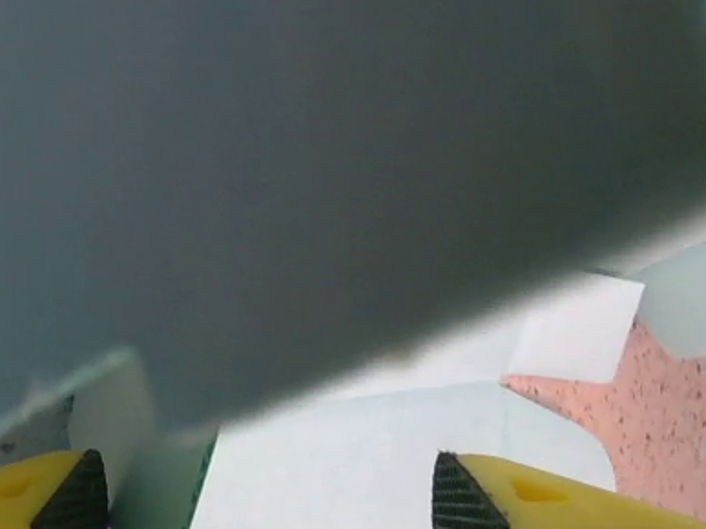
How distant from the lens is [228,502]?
0.533 feet

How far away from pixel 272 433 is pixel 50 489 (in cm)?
10.1

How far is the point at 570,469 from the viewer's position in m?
0.243

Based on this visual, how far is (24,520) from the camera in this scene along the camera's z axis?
6.7 centimetres

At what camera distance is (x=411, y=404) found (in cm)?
20.2

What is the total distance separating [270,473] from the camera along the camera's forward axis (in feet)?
0.559

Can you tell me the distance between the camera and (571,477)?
24.4cm

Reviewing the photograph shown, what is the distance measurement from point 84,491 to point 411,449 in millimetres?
130

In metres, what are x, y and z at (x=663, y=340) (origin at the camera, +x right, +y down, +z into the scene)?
(0.112, 0.027, 0.276)

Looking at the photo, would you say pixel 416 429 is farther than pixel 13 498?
Yes

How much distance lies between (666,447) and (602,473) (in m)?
0.043

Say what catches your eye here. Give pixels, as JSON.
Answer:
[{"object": "large blurred panel", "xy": [280, 103]}]

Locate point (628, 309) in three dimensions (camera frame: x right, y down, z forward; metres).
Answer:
(0.091, 0.015, 0.251)

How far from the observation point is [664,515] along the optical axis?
77 millimetres

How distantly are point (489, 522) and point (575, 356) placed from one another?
17.7 centimetres

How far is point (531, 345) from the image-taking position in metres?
0.231
